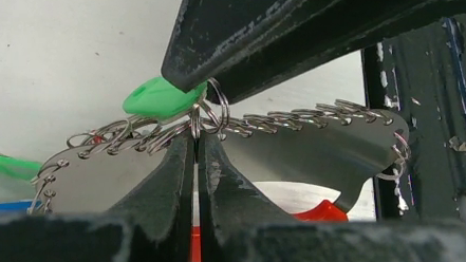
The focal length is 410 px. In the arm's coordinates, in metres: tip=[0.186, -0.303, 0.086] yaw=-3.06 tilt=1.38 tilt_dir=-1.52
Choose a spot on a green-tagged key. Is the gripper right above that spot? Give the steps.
Green-tagged key: at (157, 98)
Where the gripper would land: (196, 137)
Offset right in the image ≈ -0.014 m
Offset up in the image ≈ 0.008 m
Image right, in the arm's axes = (cos(yaw), sin(yaw)) = (cos(-3.06), sin(-3.06)) = (-0.997, -0.082)
Image up, in the arm's axes = (-sin(yaw), cos(yaw)) = (0.082, -0.997)
Move = offset right × image right + offset up × image up = -0.014 × (-0.997, -0.082) + 0.008 × (0.082, -0.997) = (0.015, -0.007) m
Goal = tip + move = (0.186, -0.303) + (0.015, -0.007) = (0.201, -0.310) m
Distance to move = √(0.015² + (-0.007)²) = 0.017 m
Lined up (within 0.02 m)? 0.017 < 0.02, so yes
